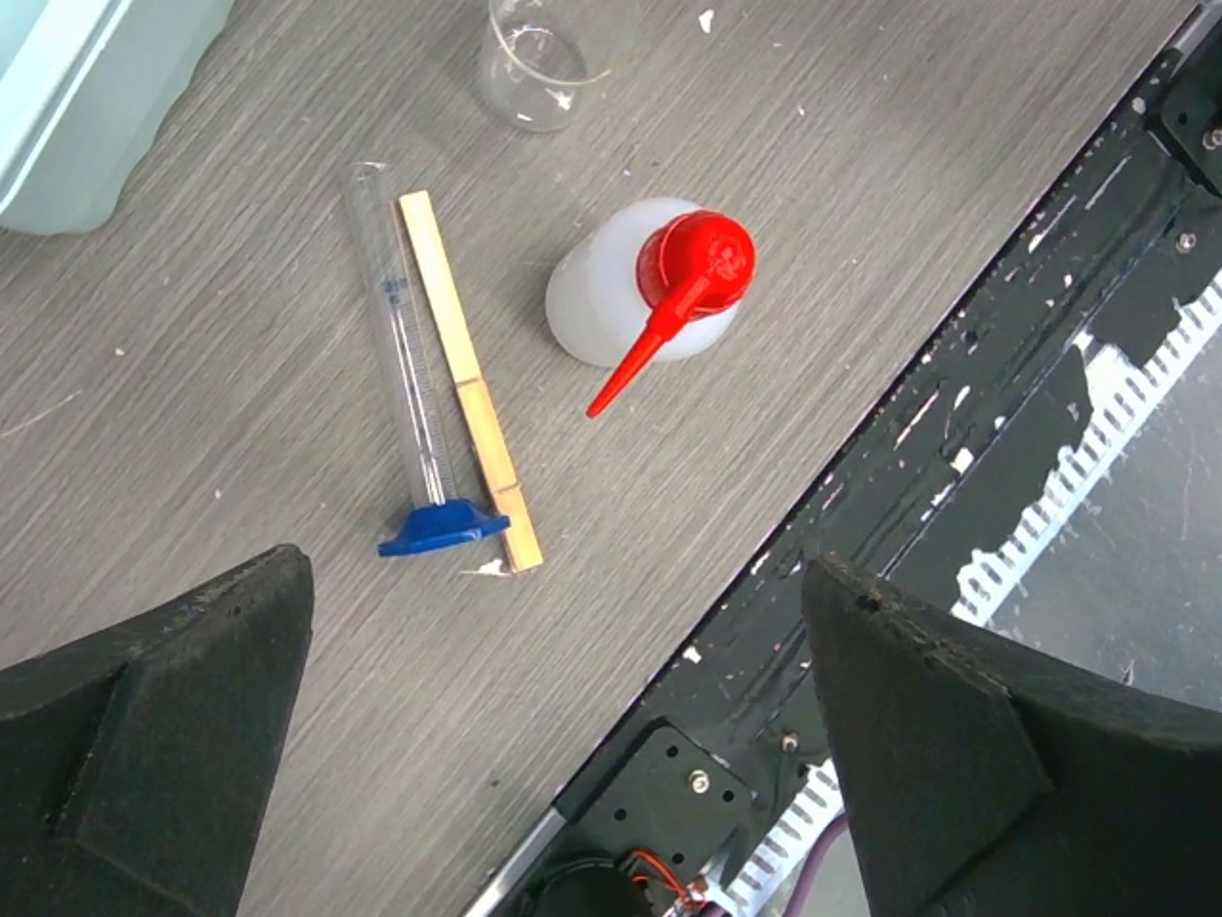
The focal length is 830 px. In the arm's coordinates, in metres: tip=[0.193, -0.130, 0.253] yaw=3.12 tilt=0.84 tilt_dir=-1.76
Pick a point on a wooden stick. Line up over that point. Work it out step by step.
Wooden stick: at (482, 419)
Going straight down, the gripper lands at: (469, 479)
Gap right in the picture ≈ 0.005 m
Gap up in the picture ≈ 0.028 m
Picture right, in the arm's axes = (cos(yaw), sin(yaw)) = (cos(3.12), sin(3.12)) = (-1.000, 0.022)
Picture up, in the arm's axes = (-sin(yaw), cos(yaw)) = (-0.022, -1.000)
Move = gap right · picture right + gap up · picture up = 0.005 · (-1.000, 0.022) + 0.028 · (-0.022, -1.000) = (-0.006, -0.028) m
Goal = tip + move = (0.193, -0.130) + (-0.006, -0.028) = (0.187, -0.158) m
Length of the move = √((-0.006)² + (-0.028)²) = 0.029 m
Lined up before the move (within 0.02 m)? 0.029 ≥ 0.02, so no
